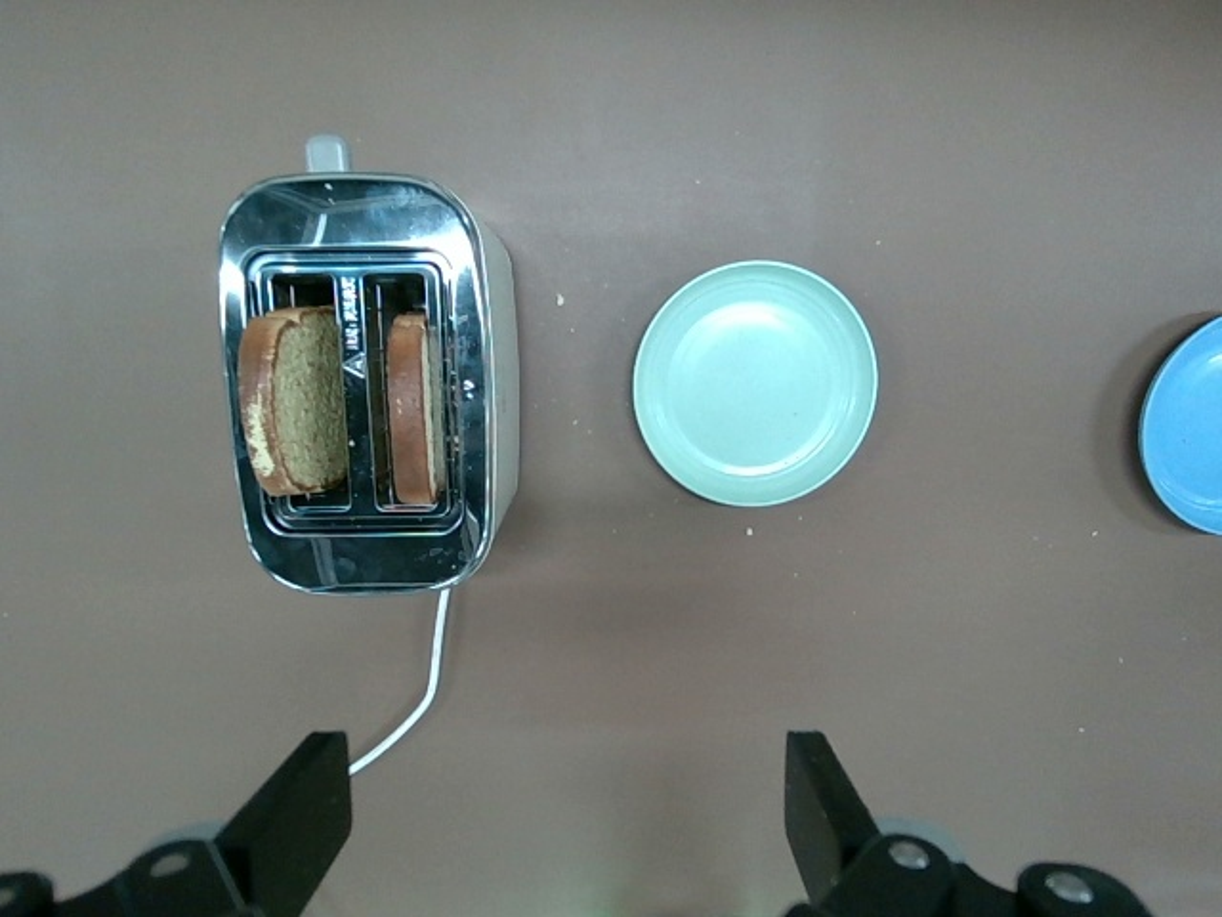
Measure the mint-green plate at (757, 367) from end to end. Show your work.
Physical size ≈ 19.6 cm
Edges: (756, 262), (756, 505)
Apparent size = 505 - 262 = 243 px
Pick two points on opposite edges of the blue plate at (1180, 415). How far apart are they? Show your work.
Physical size ≈ 14.8 cm
Edges: (1180, 346), (1180, 518)
Apparent size = 518 - 346 = 172 px
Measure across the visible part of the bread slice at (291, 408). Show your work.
Physical size ≈ 10.2 cm
Edges: (284, 308), (298, 493)
Apparent size = sqrt((298 - 284)^2 + (493 - 308)^2) = 186 px
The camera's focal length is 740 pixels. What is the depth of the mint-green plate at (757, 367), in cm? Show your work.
Distance from the camera = focal length * physical size / apparent size = 740 * 19.6 / 243 = 59.7 cm
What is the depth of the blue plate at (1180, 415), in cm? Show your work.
Distance from the camera = focal length * physical size / apparent size = 740 * 14.8 / 172 = 63.7 cm
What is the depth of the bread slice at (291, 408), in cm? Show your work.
Distance from the camera = focal length * physical size / apparent size = 740 * 10.2 / 186 = 40.6 cm
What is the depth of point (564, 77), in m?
0.570
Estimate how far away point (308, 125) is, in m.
0.569
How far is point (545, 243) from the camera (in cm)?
59.2
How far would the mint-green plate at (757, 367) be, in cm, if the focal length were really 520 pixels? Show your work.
Distance from the camera = focal length * physical size / apparent size = 520 * 19.6 / 243 = 41.9 cm
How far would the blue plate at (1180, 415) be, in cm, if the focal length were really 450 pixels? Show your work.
Distance from the camera = focal length * physical size / apparent size = 450 * 14.8 / 172 = 38.7 cm
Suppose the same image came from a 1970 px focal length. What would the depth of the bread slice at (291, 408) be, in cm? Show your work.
Distance from the camera = focal length * physical size / apparent size = 1970 * 10.2 / 186 = 108.0 cm
